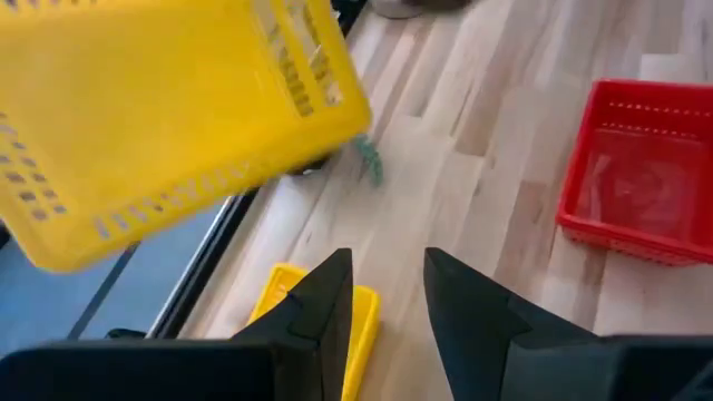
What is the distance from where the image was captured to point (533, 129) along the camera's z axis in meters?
0.41

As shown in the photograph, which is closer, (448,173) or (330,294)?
(330,294)

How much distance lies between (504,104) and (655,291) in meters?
0.25

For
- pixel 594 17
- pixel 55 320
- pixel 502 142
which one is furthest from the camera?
pixel 55 320

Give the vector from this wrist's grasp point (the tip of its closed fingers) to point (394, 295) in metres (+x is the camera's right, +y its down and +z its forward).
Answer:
(0.027, 0.076, 0.263)

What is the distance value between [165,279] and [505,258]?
165.7cm

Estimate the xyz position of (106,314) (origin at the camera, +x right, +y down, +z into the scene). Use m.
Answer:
(-1.166, 0.511, 1.647)

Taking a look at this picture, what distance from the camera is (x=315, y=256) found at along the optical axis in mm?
422

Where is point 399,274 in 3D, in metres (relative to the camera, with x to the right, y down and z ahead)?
(0.042, 0.075, 0.382)

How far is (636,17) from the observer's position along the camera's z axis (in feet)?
1.46

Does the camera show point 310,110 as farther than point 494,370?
Yes

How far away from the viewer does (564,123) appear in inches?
15.97

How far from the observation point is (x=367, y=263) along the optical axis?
0.40 metres

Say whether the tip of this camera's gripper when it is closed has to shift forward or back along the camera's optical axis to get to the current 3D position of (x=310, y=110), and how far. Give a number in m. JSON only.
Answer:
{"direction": "forward", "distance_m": 0.113}

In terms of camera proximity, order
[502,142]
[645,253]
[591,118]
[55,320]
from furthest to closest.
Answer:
[55,320]
[502,142]
[591,118]
[645,253]

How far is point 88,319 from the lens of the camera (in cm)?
167.3

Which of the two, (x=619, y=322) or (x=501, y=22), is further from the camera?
(x=501, y=22)

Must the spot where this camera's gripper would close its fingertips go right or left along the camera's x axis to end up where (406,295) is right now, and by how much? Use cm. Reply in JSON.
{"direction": "right", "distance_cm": 3.8}

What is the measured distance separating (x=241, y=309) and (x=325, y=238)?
12.8 centimetres

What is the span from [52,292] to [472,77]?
2336 mm

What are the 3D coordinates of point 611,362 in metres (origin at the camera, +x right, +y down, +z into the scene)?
(0.028, 0.018, 0.039)

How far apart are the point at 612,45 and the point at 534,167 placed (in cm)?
19.9

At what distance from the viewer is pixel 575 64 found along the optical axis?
1.441 ft

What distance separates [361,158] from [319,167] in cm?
5.9

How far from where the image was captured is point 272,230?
1.507ft

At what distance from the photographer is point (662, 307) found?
11.76 inches

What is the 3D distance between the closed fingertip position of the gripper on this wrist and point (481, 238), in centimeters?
28.9
